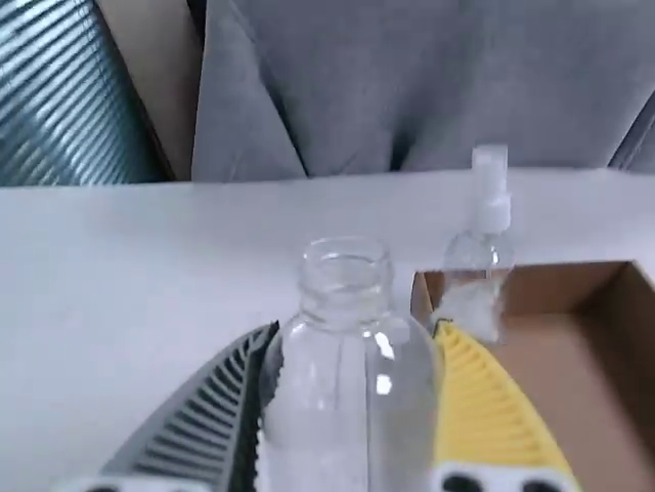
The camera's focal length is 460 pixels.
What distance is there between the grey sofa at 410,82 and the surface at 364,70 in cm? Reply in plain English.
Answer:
The segment joining the grey sofa at 410,82 and the surface at 364,70 has a length of 4.2 centimeters.
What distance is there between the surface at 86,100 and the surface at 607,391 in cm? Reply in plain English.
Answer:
The segment joining the surface at 86,100 and the surface at 607,391 has a length of 90.5 centimeters.
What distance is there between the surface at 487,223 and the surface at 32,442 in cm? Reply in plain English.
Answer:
The segment joining the surface at 487,223 and the surface at 32,442 has a length of 30.0 centimeters.
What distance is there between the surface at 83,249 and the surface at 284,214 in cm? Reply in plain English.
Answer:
The segment joining the surface at 83,249 and the surface at 284,214 has a length of 17.7 centimeters.
